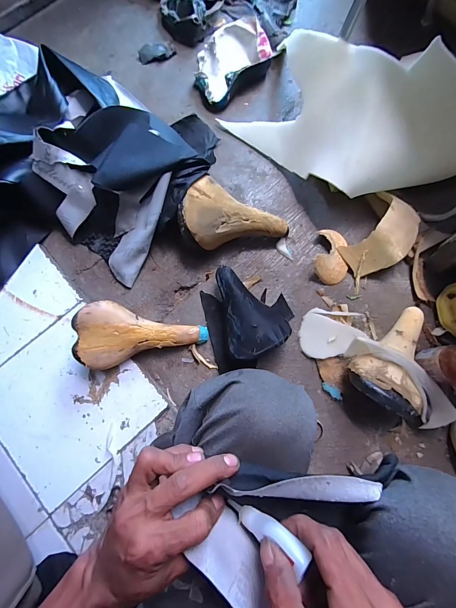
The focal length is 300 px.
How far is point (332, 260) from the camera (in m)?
0.625
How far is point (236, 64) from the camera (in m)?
0.739
